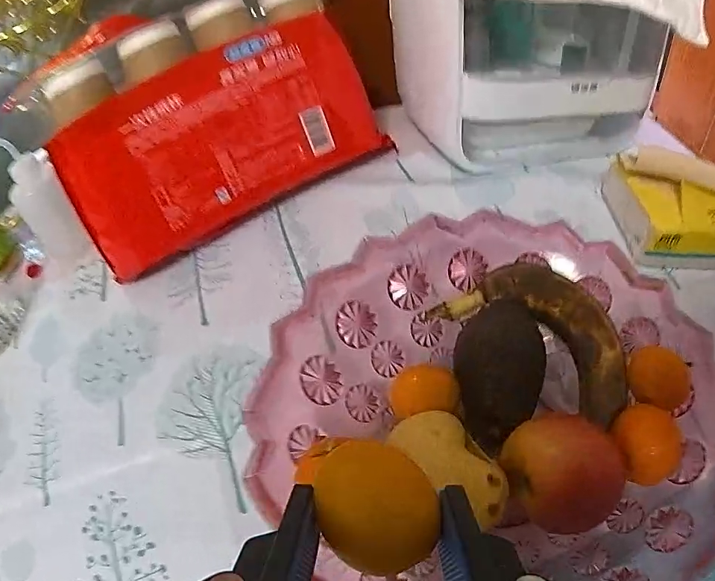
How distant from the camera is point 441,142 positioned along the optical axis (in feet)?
1.39

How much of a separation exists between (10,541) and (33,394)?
13.4cm

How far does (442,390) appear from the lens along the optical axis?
0.25m

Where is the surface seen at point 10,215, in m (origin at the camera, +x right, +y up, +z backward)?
(-0.397, 0.111, -0.416)

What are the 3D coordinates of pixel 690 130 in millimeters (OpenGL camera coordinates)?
(1463, 818, -1586)

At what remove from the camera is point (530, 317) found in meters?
0.26

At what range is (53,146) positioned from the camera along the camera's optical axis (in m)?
0.30

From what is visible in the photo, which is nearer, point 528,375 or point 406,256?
point 528,375

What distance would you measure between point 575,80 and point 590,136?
0.374ft

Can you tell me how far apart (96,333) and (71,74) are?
230mm

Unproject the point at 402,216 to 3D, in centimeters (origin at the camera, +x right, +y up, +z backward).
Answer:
(4.0, 6.7, -40.6)

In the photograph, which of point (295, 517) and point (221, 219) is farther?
point (221, 219)

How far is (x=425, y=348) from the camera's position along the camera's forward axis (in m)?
0.29

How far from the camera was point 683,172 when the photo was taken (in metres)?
0.31

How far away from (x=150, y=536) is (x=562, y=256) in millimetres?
332

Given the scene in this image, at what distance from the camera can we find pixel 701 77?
1.40 meters

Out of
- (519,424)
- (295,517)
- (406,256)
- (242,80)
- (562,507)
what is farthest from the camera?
(242,80)

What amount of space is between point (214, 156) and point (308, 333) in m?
0.20

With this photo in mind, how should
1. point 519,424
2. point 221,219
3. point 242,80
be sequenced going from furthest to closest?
point 221,219, point 242,80, point 519,424

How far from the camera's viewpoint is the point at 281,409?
0.23 metres

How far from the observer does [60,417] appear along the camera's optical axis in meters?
0.31

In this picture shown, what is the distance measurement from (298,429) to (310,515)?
0.14m

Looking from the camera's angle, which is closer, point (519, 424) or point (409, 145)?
point (519, 424)
